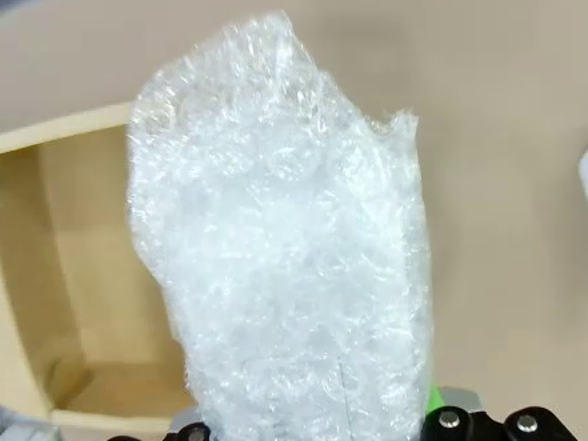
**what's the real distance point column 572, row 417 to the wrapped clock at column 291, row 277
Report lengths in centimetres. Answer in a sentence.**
Going straight from point column 572, row 417 to the wrapped clock at column 291, row 277 covers 44.9 cm.

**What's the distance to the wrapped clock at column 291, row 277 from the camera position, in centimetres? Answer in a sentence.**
Measured from the camera, the wrapped clock at column 291, row 277 is 9.1 cm away.

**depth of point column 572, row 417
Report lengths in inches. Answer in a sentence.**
From the viewpoint of this photo, point column 572, row 417 is 15.6 in away.

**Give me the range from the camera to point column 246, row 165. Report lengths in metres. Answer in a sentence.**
Point column 246, row 165 lies at roughly 0.088 m from the camera.

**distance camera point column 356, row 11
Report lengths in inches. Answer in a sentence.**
Relative to the camera, point column 356, row 11 sits at a depth of 13.8 in.

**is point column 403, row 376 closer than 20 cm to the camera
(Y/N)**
Y

